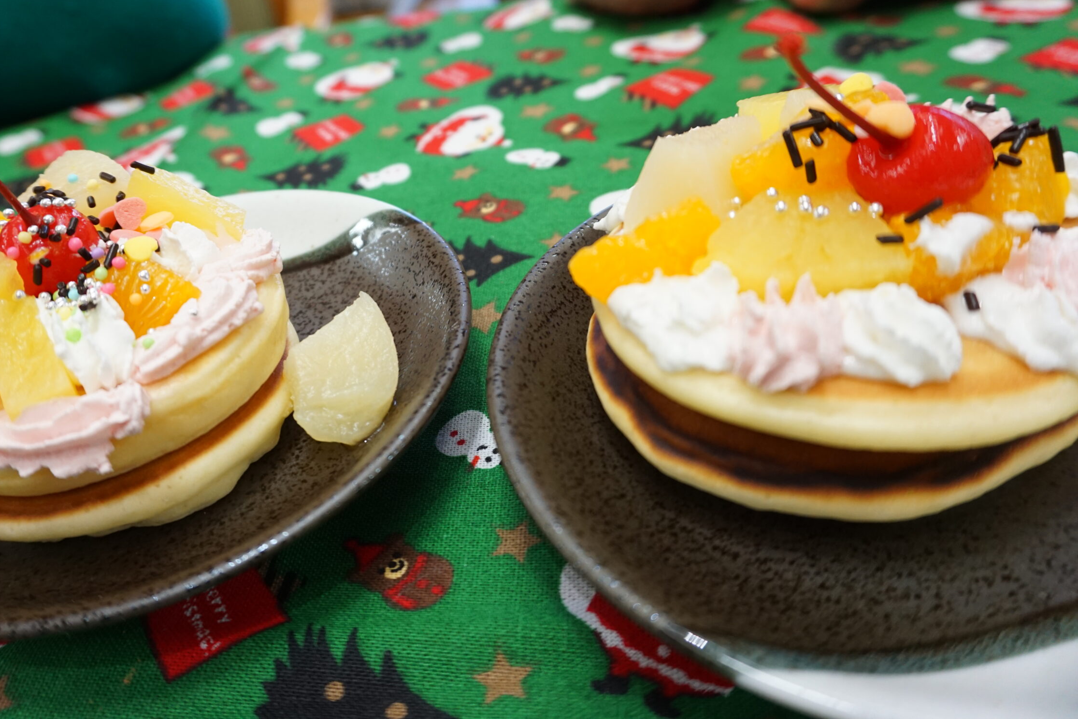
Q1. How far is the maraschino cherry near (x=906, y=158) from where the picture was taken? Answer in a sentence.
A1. From the lens, the maraschino cherry near (x=906, y=158) is about 0.149 m away.

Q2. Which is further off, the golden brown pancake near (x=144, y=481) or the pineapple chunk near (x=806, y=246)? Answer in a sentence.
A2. As for the golden brown pancake near (x=144, y=481) and the pineapple chunk near (x=806, y=246), the farther away is the golden brown pancake.

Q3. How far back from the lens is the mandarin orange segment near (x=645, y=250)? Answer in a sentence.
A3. The range from the camera to the mandarin orange segment near (x=645, y=250) is 0.158 m.

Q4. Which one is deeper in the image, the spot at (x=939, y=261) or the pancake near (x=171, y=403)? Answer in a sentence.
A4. When the pancake near (x=171, y=403) and the spot at (x=939, y=261) are compared by camera distance, the farther is the pancake near (x=171, y=403).

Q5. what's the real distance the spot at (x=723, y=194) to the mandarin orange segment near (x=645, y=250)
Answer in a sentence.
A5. Taking depth into account, the spot at (x=723, y=194) and the mandarin orange segment near (x=645, y=250) are 0.020 m apart.

